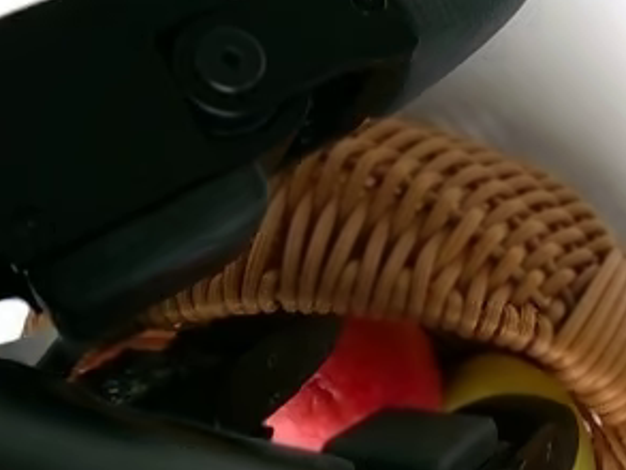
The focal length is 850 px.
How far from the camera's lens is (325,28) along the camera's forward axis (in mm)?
83

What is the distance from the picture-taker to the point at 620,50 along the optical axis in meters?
0.213

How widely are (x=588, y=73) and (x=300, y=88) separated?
15.8cm

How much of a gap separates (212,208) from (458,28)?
0.034 m

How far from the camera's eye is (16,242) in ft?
0.238

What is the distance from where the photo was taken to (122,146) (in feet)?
0.251

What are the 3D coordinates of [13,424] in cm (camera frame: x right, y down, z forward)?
(-2.2, 1.4, 6.3)

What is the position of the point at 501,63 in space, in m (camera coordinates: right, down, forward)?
(0.050, -0.046, 0.221)

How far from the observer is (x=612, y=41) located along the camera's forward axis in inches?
8.31

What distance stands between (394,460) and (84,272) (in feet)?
0.175

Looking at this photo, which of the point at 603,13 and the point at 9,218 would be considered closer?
the point at 9,218

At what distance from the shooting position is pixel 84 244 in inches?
2.95

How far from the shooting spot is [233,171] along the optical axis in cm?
8.0

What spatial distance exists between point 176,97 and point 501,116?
169 millimetres

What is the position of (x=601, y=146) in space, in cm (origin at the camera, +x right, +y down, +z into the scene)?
(8.2, -2.5, 23.5)

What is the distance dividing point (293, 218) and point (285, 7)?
0.248ft

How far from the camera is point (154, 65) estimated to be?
0.079 meters

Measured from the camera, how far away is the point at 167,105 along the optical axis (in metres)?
0.079

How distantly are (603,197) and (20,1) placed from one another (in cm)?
17.3
